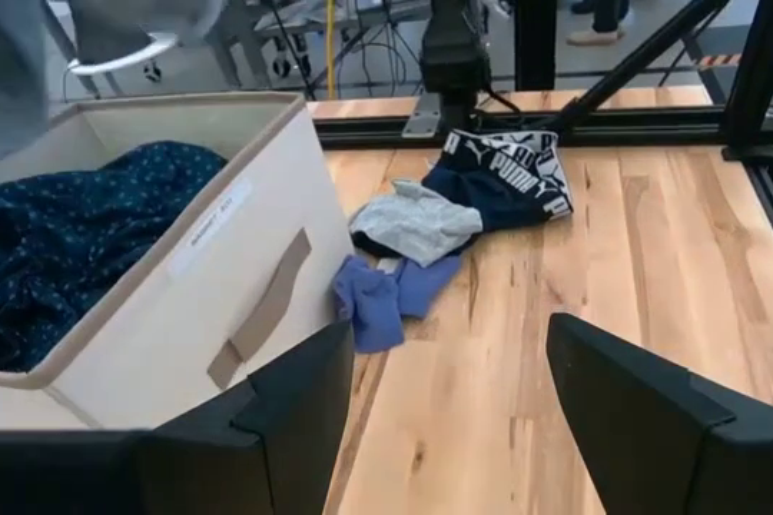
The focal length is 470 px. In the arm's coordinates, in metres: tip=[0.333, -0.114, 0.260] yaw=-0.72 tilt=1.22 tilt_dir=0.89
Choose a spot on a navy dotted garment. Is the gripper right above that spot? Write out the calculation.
Navy dotted garment: pixel (53, 231)
Spot straight below the gripper: below the picture
Gap right in the picture: about -0.294 m
Gap up in the picture: about 0.212 m
Picture right, in the arm's axes = (cos(yaw), sin(yaw)) = (cos(-0.72), sin(-0.72)) = (0.752, -0.659)
Picture up, in the arm's axes = (-sin(yaw), cos(yaw)) = (0.659, 0.752)
Move = gap right * picture right + gap up * picture up = -0.294 * (0.752, -0.659) + 0.212 * (0.659, 0.752) = (-0.081, 0.353) m
Target = tip + move = (0.333, -0.114) + (-0.081, 0.353) = (0.252, 0.239) m
Distance to move = sqrt((-0.081)^2 + 0.353^2) = 0.362 m
Lined up (within 0.02 m)? 0.362 >= 0.02, so no
